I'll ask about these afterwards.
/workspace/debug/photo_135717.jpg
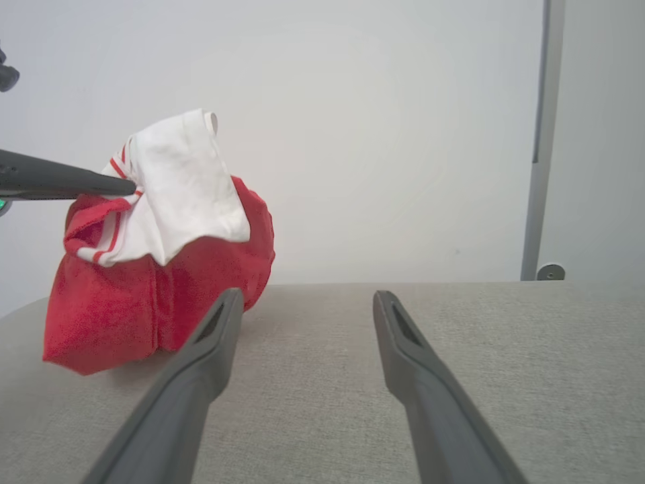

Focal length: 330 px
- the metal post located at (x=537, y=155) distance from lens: 505 mm
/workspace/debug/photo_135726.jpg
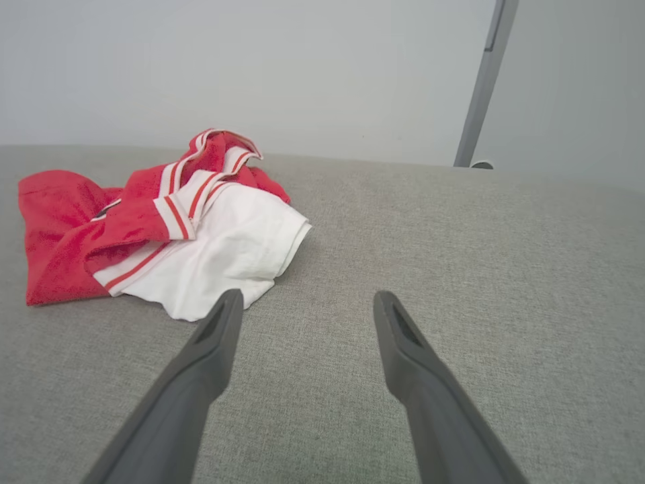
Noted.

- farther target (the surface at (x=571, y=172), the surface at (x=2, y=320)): The surface at (x=571, y=172)
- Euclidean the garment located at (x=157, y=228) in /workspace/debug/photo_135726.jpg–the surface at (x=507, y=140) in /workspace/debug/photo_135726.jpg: 585 mm
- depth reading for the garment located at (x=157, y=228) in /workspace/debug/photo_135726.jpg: 224 mm
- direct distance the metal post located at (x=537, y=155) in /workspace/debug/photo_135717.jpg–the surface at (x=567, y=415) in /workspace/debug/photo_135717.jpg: 405 mm
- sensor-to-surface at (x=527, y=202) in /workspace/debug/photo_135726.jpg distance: 342 mm
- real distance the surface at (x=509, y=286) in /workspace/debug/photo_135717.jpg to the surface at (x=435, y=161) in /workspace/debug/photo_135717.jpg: 237 mm
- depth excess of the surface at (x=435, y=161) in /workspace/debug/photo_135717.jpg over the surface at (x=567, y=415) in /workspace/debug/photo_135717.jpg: 311 mm
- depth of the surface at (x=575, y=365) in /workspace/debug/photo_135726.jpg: 208 mm
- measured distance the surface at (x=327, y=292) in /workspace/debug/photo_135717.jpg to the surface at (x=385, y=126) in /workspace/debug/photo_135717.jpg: 282 mm
